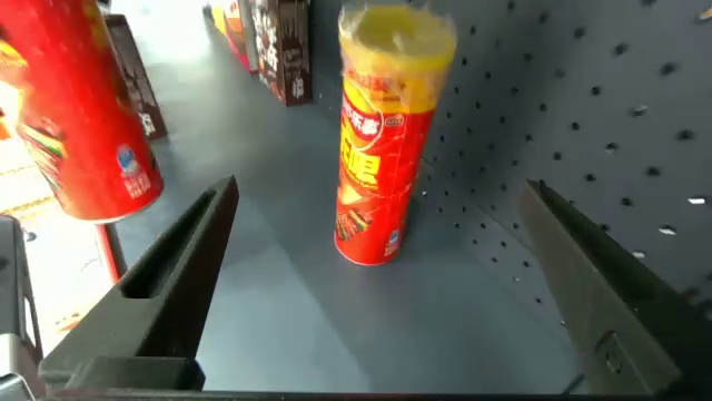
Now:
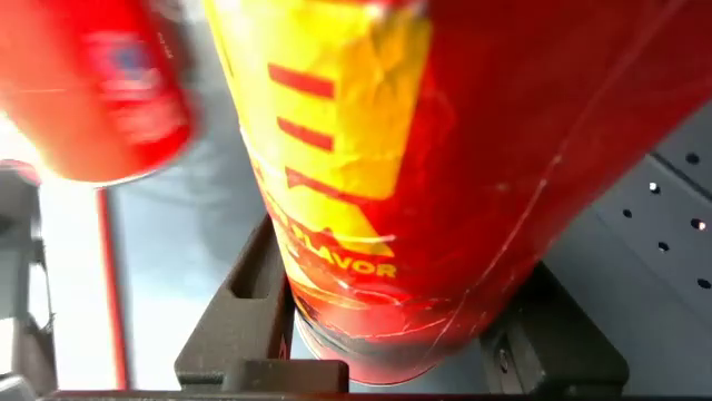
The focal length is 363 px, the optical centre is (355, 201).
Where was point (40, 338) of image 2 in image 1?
[29, 348]
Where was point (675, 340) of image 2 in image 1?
[471, 281]
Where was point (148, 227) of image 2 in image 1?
[136, 245]
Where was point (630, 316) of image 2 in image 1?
[448, 271]
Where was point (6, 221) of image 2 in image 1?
[3, 261]
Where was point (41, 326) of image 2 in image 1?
[32, 342]
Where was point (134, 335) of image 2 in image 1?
hidden
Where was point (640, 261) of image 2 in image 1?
[456, 240]
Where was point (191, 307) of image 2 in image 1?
hidden
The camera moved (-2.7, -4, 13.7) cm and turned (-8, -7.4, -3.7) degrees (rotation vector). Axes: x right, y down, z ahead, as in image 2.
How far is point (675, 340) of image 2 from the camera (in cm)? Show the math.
Match in image 1: (471, 281)
Lens distortion: small
Corrected for the turn = (471, 281) rotated by (8, 7.4, 3.7) degrees = (518, 241)
Parallax in x = 518 - 675 = -157 px
Pixels from centre = 518 - 355 = 163 px
Depth = (focal length · move right - pixels from centre · move ahead) / parallax = (363 · (-2.7) - 163 · 13.7) / (-157) = (-980.1 - 2233.1) / (-157) = -3213.2 / (-157) = 20.5 cm
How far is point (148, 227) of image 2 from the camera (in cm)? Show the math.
Match in image 1: (136, 245)
Lens distortion: small
Corrected for the turn = (136, 245) rotated by (8, 7.4, 3.7) degrees = (196, 181)
Parallax in x = 196 - 148 = 48 px
Pixels from centre = 196 - 355 = -159 px
Depth = (focal length · move right - pixels from centre · move ahead) / parallax = (363 · (-2.7) - (-159) · 13.7) / 48 = (-980.1 - (-2178.3)) / 48 = 1198.2 / 48 = 25.0 cm
